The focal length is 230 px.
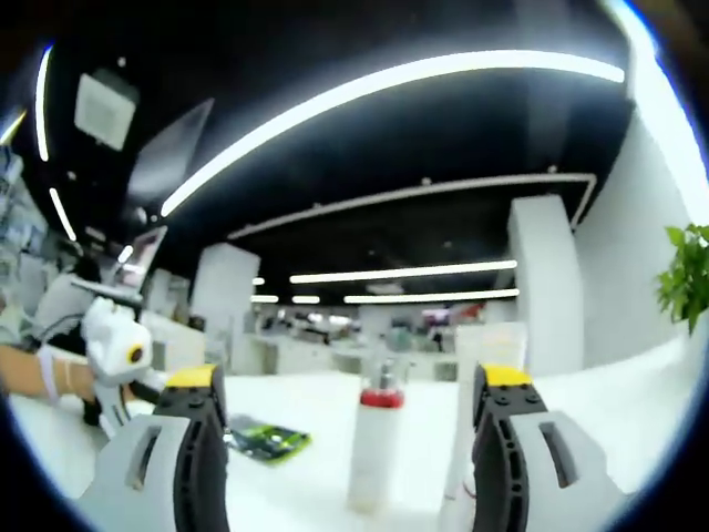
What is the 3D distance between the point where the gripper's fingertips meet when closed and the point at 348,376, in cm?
93.1

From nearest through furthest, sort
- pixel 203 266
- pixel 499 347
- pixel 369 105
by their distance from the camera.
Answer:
pixel 499 347 → pixel 369 105 → pixel 203 266

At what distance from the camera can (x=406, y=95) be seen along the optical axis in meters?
1.659

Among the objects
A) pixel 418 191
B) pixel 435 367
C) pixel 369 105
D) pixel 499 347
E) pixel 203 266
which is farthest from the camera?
pixel 203 266

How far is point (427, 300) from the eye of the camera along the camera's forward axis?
5082mm

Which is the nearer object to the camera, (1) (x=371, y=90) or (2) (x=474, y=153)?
(1) (x=371, y=90)

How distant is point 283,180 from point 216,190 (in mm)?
1236

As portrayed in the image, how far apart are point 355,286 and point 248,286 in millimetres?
2405

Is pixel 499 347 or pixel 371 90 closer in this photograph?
pixel 499 347

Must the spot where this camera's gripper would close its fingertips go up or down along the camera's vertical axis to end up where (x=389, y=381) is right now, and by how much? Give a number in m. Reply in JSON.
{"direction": "down", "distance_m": 0.037}

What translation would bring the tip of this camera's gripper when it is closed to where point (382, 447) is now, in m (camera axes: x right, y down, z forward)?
(0.013, 0.088, 0.018)

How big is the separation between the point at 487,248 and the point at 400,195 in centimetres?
212.6

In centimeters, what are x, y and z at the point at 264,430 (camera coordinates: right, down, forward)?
(-13.9, 26.1, 28.9)

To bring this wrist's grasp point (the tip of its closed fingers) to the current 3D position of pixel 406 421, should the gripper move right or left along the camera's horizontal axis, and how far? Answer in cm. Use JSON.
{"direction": "right", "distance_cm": 9.9}

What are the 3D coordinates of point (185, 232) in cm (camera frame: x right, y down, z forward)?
(-375.9, -77.5, 432.5)

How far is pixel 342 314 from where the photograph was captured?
5309mm

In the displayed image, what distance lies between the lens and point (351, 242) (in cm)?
416.1

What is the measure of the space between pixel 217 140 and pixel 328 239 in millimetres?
2565

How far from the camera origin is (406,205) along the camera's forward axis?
3.068 metres

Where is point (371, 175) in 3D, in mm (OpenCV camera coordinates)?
(238, -1099, 2697)

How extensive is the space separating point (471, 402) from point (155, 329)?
2.040 meters

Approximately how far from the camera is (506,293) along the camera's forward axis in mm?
4330

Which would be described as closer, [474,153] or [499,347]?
[499,347]

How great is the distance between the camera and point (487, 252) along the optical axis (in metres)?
3.799

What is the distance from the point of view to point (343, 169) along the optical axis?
2646 mm

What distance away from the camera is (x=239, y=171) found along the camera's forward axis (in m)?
2.770

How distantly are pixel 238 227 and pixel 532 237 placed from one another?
4714 mm
